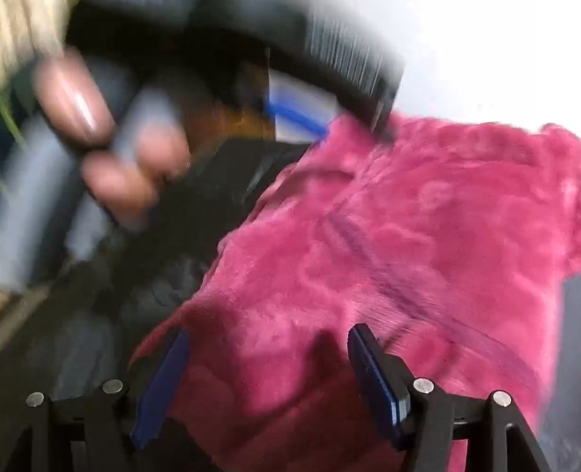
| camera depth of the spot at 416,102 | 119.2 cm |
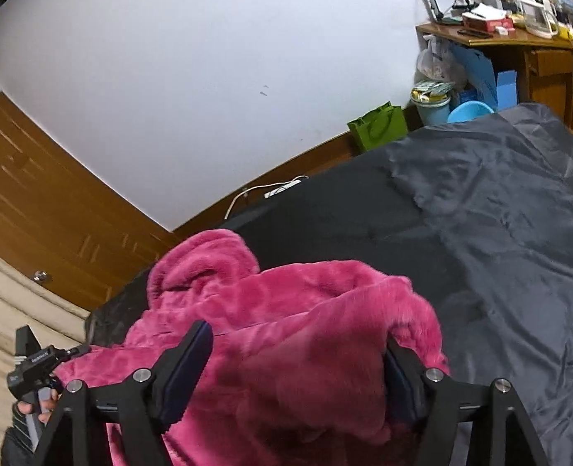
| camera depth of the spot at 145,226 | 151.8 cm |
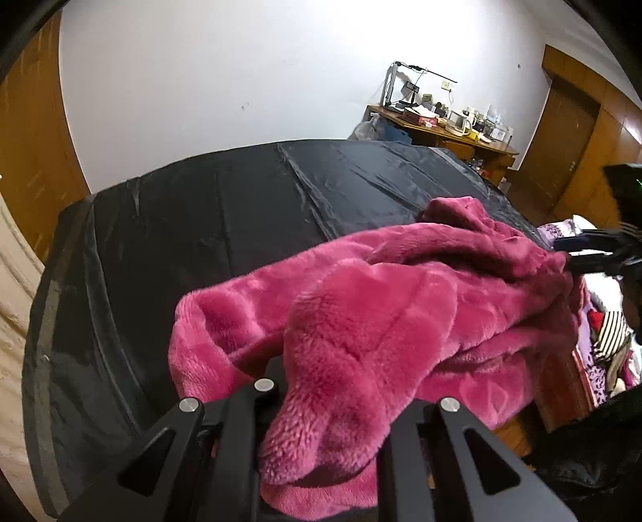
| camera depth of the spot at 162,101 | 94.2 cm |
